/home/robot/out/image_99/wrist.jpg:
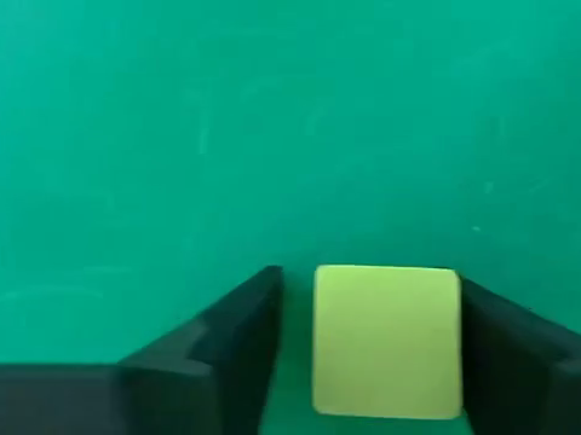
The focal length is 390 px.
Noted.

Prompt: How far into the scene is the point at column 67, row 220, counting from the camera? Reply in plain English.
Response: Approximately 12.0cm.

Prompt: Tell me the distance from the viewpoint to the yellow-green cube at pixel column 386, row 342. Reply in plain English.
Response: 7.8cm from the camera.

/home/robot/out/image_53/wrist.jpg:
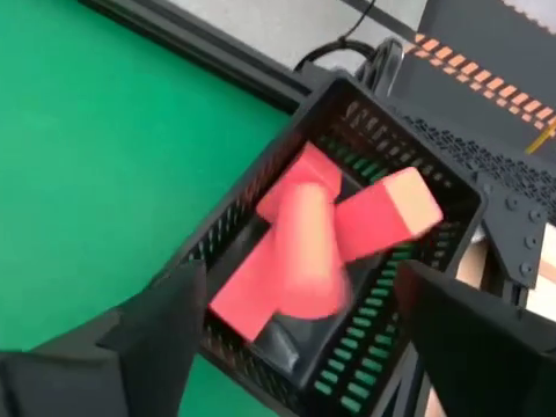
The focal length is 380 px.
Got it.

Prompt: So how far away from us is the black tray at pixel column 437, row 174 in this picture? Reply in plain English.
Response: Depth: 21.5cm.

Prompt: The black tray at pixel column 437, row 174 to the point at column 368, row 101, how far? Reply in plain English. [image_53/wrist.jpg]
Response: I get 5.8cm.

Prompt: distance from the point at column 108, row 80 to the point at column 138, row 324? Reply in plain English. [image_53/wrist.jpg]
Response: It comes to 19.5cm.

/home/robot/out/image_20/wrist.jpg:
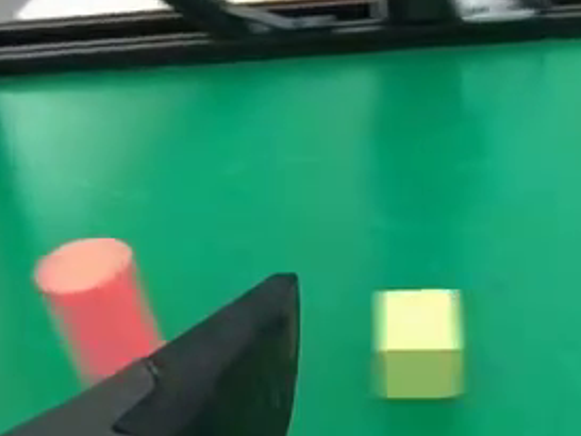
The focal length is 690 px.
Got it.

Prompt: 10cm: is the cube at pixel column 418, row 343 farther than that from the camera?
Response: yep

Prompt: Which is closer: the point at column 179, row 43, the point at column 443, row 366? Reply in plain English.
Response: The point at column 443, row 366 is nearer the lens.

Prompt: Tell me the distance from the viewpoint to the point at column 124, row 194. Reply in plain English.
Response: Around 39.9cm.

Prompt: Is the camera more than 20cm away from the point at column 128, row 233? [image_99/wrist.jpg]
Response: nope

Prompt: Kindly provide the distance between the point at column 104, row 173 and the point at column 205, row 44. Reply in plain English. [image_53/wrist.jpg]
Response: About 9.9cm.

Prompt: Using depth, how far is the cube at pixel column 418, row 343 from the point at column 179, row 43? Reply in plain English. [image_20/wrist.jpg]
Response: 33.8cm or so.

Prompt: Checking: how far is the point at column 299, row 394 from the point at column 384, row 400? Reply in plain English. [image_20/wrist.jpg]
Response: Around 3.4cm.

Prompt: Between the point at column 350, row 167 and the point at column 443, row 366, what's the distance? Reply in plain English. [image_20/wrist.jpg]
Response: They're about 16.2cm apart.

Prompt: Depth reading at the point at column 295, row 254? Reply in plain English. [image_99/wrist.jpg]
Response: The camera is 11.1cm from the point at column 295, row 254.

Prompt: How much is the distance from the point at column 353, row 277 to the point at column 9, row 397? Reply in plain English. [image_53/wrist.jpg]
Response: Approximately 20.7cm.

